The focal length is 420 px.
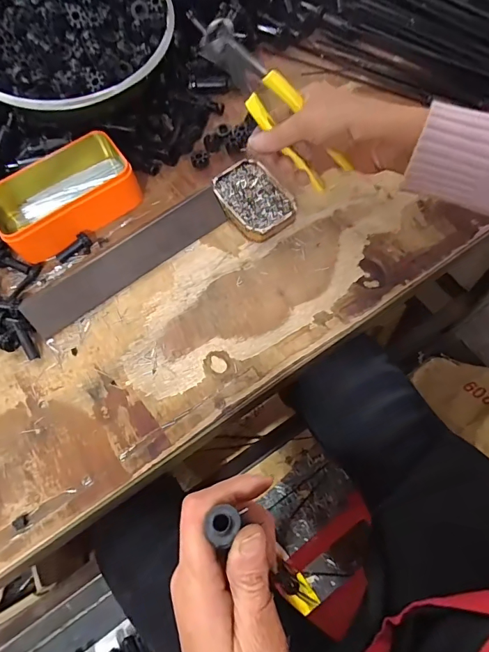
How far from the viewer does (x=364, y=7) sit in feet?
1.691

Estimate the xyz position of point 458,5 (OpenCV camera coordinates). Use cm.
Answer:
(24.4, -36.5, 47.8)

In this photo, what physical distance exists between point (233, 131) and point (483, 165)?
0.277 metres

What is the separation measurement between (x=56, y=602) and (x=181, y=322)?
0.763m

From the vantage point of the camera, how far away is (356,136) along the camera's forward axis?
1.071 feet

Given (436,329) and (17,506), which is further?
(436,329)

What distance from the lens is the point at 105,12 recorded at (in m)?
0.426

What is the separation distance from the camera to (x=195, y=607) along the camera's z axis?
0.207 m

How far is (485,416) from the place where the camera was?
773mm

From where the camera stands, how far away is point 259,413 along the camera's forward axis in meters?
1.085

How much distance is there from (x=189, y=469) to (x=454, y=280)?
77.5 centimetres

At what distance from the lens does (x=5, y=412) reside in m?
0.379

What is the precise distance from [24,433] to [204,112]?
39.3cm

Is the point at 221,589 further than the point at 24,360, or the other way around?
the point at 24,360

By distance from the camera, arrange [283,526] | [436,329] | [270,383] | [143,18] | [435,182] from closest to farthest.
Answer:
[435,182], [270,383], [143,18], [283,526], [436,329]

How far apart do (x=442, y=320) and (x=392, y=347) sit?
0.152 m

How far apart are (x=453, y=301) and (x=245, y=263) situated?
770mm

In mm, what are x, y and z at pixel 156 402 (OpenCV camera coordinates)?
(-79, 68, 376)

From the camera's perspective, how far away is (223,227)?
17.36 inches

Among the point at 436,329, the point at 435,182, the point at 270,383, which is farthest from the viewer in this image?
the point at 436,329

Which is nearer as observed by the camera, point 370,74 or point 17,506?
point 17,506

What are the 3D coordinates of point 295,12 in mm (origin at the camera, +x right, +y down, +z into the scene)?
(64, -391, 524)

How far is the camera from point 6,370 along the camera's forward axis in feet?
1.299
